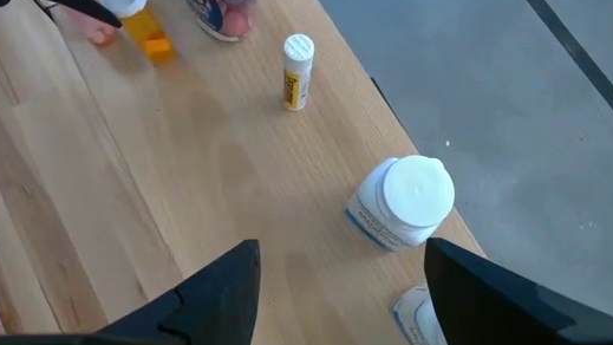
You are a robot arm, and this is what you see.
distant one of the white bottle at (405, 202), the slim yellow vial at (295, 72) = slim yellow vial
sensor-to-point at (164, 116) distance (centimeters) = 28.9
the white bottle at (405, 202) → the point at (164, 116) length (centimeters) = 19.2
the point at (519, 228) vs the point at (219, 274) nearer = point at (219, 274)
